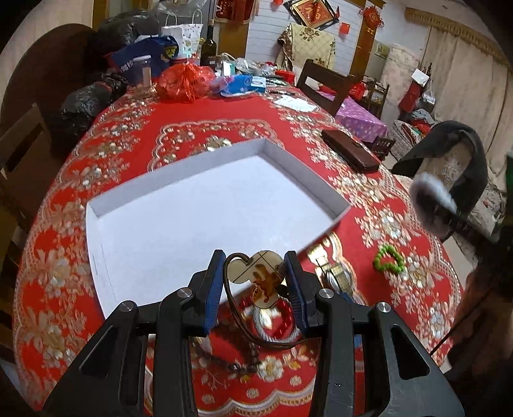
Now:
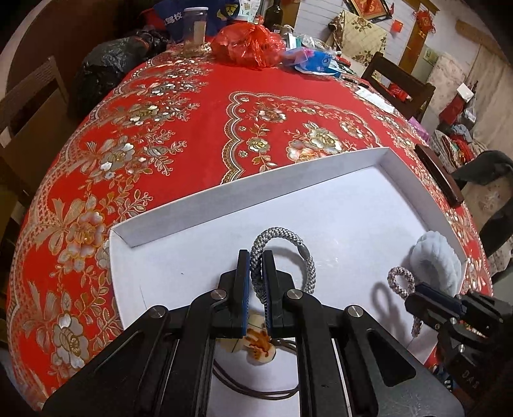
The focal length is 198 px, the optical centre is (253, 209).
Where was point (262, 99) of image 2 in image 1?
[183, 127]
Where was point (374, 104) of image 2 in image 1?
[291, 108]
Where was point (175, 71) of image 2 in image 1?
[129, 114]
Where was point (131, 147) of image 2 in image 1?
[100, 170]
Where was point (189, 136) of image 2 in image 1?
[131, 160]
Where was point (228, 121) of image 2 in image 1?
[155, 147]
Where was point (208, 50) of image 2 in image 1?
[154, 91]
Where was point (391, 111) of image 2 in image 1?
[311, 109]
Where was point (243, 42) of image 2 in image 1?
[177, 81]
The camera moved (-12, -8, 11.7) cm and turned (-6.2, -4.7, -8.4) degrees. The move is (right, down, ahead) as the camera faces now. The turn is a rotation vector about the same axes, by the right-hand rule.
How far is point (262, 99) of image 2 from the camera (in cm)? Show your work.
Same point in image 1: (183, 127)
Lens distortion: too large to triangulate
Depth by eye ≈ 30.7 cm
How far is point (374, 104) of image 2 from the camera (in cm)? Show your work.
Same point in image 1: (291, 108)
Lens distortion: too large to triangulate
Depth by eye ≈ 43.4 cm
